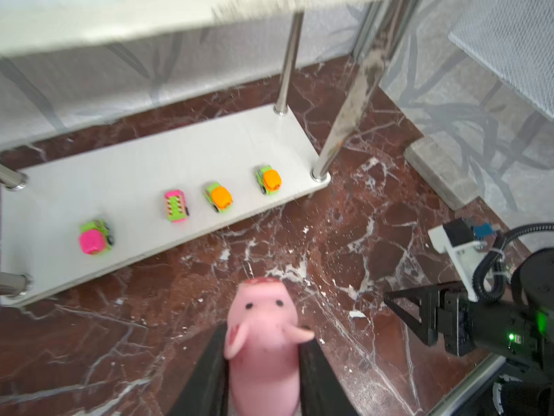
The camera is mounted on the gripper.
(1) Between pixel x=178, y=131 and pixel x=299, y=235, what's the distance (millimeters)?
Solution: 290
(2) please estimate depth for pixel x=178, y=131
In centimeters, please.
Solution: 42.6
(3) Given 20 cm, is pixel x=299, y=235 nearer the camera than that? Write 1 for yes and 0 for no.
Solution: 0
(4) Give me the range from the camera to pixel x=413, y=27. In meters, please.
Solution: 0.594
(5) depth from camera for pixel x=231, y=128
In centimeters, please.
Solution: 44.6
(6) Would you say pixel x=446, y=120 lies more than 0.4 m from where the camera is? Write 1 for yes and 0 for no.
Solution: 1
